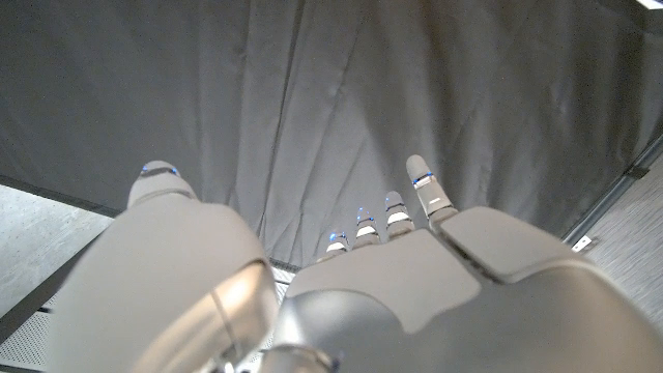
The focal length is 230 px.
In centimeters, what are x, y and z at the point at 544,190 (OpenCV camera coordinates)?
(50.1, -0.6, 53.0)

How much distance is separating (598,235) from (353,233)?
0.583 metres

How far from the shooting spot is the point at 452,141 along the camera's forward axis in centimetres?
49.7

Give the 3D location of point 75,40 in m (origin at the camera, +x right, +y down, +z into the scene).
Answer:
(-0.470, -0.261, 0.432)

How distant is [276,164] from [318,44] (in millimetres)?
245

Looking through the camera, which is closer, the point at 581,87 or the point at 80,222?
the point at 581,87

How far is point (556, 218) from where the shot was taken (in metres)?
0.556

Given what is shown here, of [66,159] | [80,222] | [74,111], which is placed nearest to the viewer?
[74,111]

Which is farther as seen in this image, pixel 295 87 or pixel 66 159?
pixel 66 159

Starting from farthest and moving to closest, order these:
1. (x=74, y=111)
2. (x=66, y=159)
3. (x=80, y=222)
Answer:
1. (x=80, y=222)
2. (x=66, y=159)
3. (x=74, y=111)

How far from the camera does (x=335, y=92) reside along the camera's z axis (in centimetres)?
46.7

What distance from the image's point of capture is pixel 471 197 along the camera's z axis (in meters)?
0.544

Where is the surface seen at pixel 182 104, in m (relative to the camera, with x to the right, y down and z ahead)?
(-0.299, -0.170, 0.480)

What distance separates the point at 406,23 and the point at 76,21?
598 millimetres

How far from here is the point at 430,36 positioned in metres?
0.425

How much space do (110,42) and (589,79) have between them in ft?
2.992

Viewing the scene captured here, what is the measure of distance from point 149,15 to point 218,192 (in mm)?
337

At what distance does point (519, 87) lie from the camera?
0.452 meters

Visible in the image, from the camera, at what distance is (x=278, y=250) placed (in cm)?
65.7

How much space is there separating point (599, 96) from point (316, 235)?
654 mm

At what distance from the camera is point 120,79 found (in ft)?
1.513

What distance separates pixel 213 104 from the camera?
1.570ft

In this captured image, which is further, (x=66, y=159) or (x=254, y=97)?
(x=66, y=159)
